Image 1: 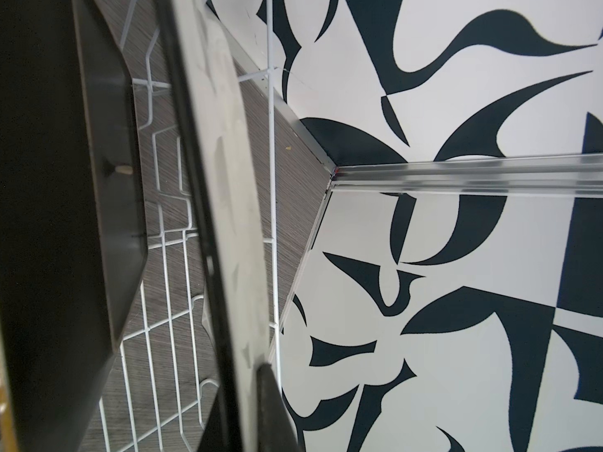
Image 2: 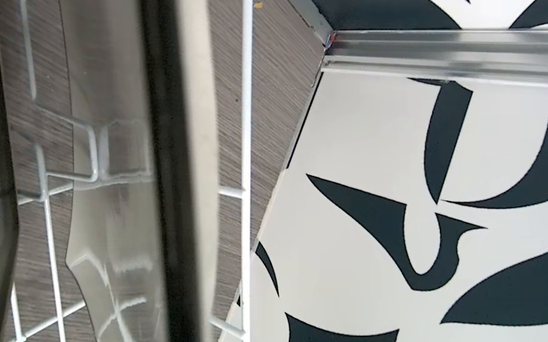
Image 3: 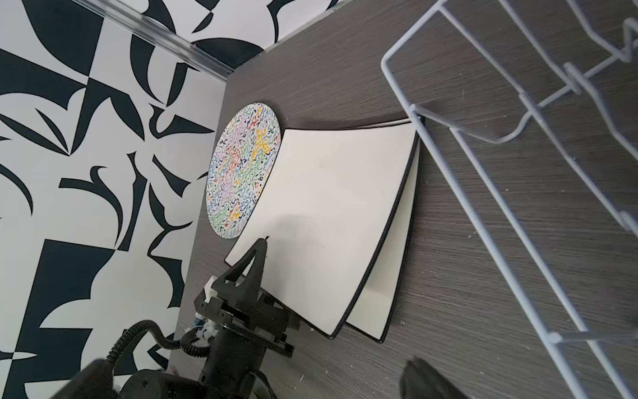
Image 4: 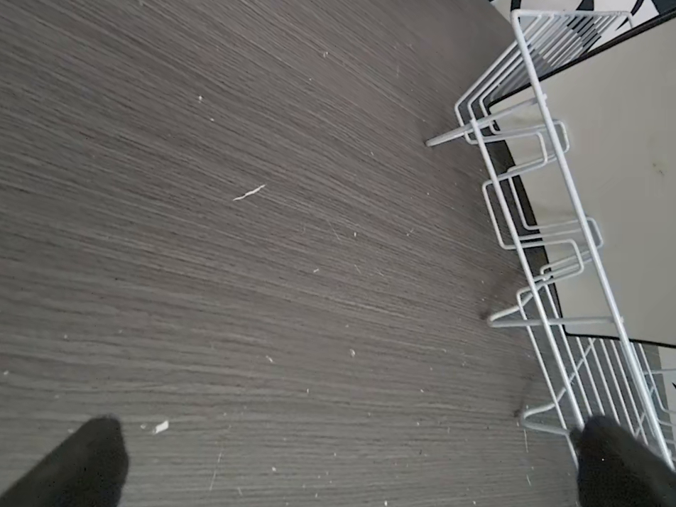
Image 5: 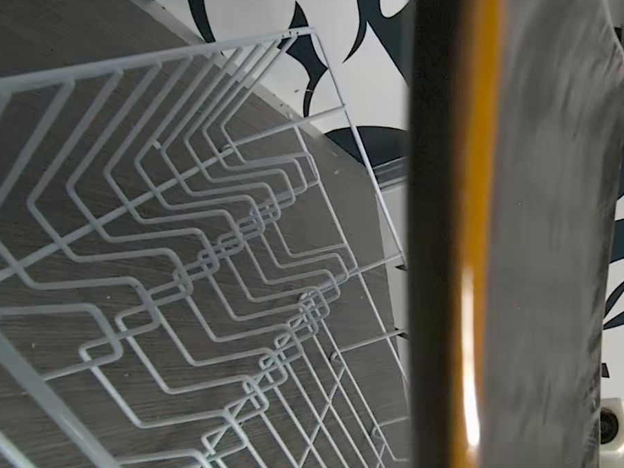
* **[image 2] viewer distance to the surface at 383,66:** 19.6 in
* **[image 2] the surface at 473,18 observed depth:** 17.0 in
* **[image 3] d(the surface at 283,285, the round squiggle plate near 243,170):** 10.6 in
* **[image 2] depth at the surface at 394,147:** 18.9 in
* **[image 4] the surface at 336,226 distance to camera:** 12.4 in
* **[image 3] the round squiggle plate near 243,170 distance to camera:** 22.6 in
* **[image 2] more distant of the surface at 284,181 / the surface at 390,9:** the surface at 284,181
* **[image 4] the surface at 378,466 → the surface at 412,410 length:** 1.7 in
